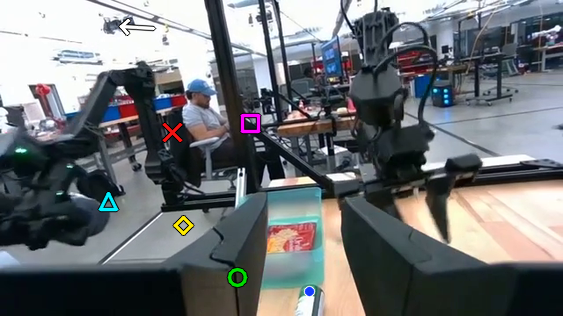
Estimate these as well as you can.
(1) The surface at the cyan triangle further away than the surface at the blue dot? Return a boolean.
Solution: True
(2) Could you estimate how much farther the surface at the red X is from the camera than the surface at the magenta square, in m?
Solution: ~1.8 m
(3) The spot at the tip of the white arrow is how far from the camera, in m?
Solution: ~4.7 m
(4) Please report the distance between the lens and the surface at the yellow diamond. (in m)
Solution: ~2.7 m
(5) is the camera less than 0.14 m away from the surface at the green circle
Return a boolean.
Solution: True
